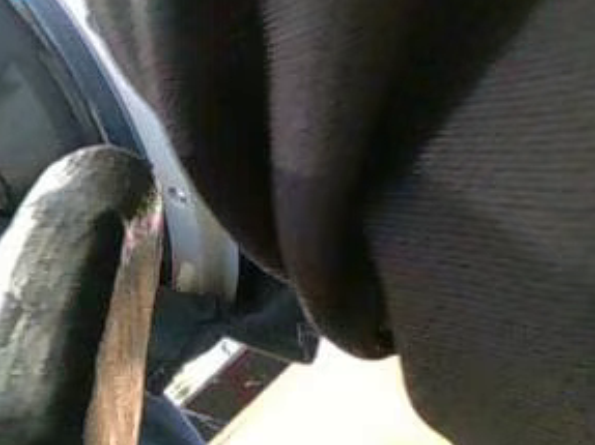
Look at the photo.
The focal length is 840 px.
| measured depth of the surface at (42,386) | 62 millimeters |
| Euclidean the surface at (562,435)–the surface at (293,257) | 27 millimeters |
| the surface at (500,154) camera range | 60 millimeters |
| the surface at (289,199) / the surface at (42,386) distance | 24 millimeters |
